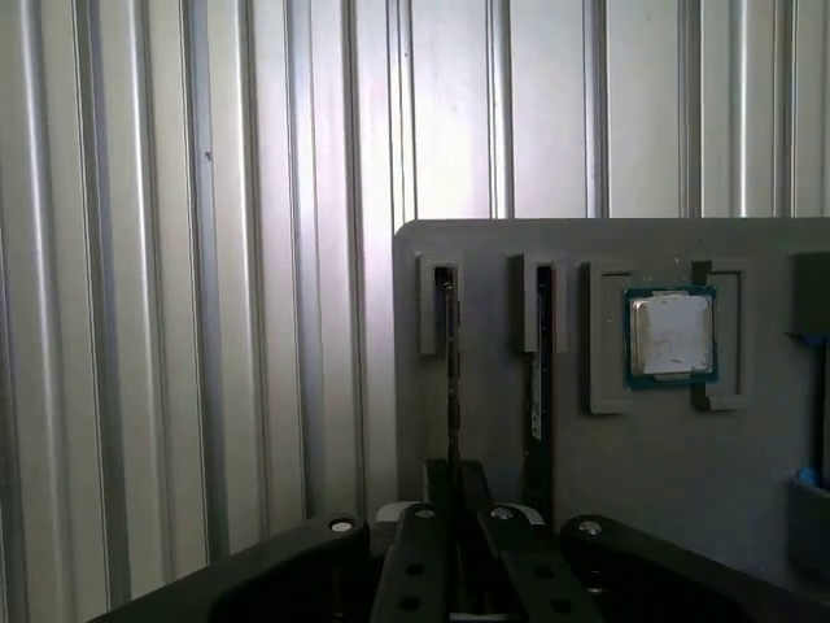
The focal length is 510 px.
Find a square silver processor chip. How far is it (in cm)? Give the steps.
Position in the image: (672, 340)
Opposite edges: (671, 291), (671, 377)
Apparent span = 377 - 291 = 86 px
Actual span ~ 3.2 cm
Distance = focal length * actual span / apparent span = 510 * 3.2 / 86 = 19.0 cm
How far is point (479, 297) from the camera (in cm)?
19.6
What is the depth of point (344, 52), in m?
0.199
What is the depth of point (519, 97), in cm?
20.3
